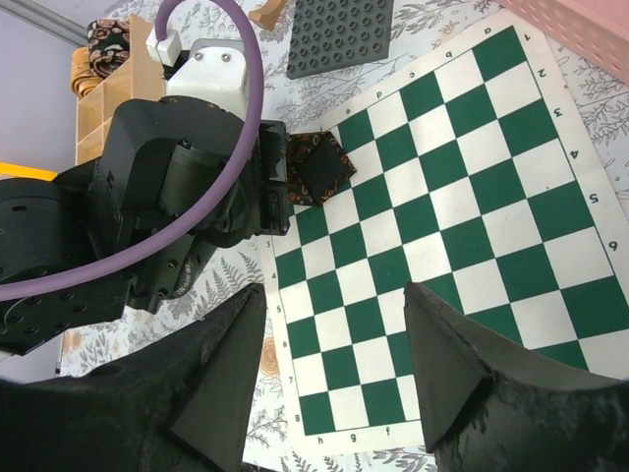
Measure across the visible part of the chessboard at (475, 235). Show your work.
Actual size ≈ 33.2 cm
Endpoints: (273, 325), (607, 178)
Size in pixels = √((607 − 273)² + (325 − 178)²) = 365 px
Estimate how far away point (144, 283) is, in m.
0.258
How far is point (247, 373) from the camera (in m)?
0.122
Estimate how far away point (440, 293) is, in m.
0.362
